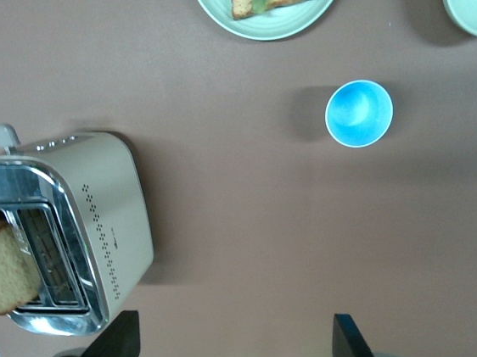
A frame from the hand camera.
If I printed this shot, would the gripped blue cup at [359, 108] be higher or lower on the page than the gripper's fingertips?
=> higher
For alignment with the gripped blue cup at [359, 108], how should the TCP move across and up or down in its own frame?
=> right 5.9 in / up 6.8 in
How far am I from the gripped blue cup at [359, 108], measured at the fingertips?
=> 14.9 in
